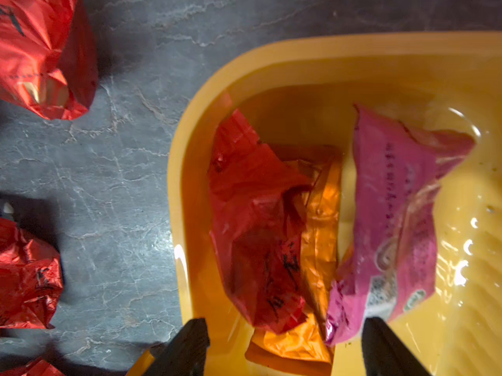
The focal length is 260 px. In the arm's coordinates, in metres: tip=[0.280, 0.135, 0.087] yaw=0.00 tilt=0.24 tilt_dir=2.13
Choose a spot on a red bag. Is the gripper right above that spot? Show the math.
Red bag: pixel (25, 27)
Where the gripper would land: (286, 314)
Error right in the picture ≈ -0.122 m
Error up in the picture ≈ 0.107 m
Picture right, in the arm's axes = (cos(yaw), sin(yaw)) = (cos(0.00), sin(0.00)) = (1.000, 0.000)
Picture up, in the arm's axes = (-sin(yaw), cos(yaw)) = (0.000, 1.000)
Move = error right × picture right + error up × picture up = -0.122 × (1.000, 0.000) + 0.107 × (0.000, 1.000) = (-0.122, 0.107) m
New position = tip + move = (0.280, 0.135) + (-0.122, 0.107) = (0.158, 0.242) m
Length of the move = √((-0.122)² + 0.107²) = 0.162 m
Lined up (within 0.02 m)? 0.162 ≥ 0.02, so no
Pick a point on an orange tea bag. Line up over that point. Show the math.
Orange tea bag: pixel (294, 351)
Where the gripper would land: (286, 314)
Error right in the picture ≈ 0.001 m
Error up in the picture ≈ -0.054 m
Picture right, in the arm's axes = (cos(yaw), sin(yaw)) = (cos(0.00), sin(0.00)) = (1.000, 0.000)
Picture up, in the arm's axes = (-sin(yaw), cos(yaw)) = (0.000, 1.000)
Move = error right × picture right + error up × picture up = 0.001 × (1.000, 0.000) + (-0.054) × (0.000, 1.000) = (0.001, -0.054) m
New position = tip + move = (0.280, 0.135) + (0.001, -0.054) = (0.281, 0.081) m
Length of the move = √(0.001² + (-0.054)²) = 0.054 m
Lined up before moving (within 0.02 m)? 0.054 ≥ 0.02, so no
